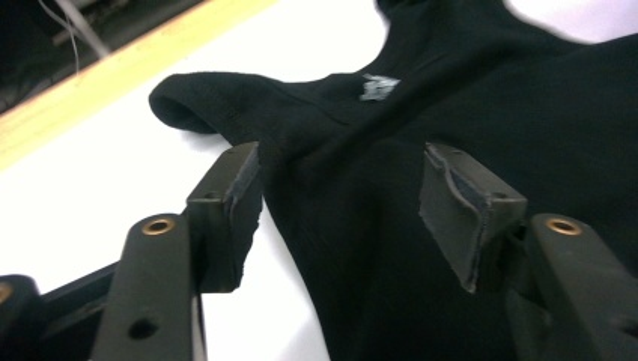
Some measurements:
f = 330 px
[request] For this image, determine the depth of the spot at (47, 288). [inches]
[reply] 6.4 in.
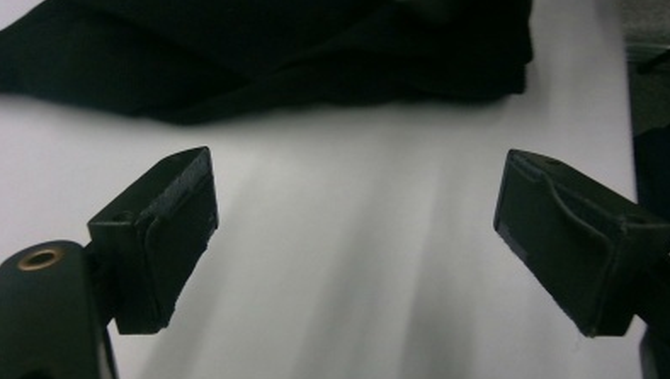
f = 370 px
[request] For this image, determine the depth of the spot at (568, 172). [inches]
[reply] 3.3 in.
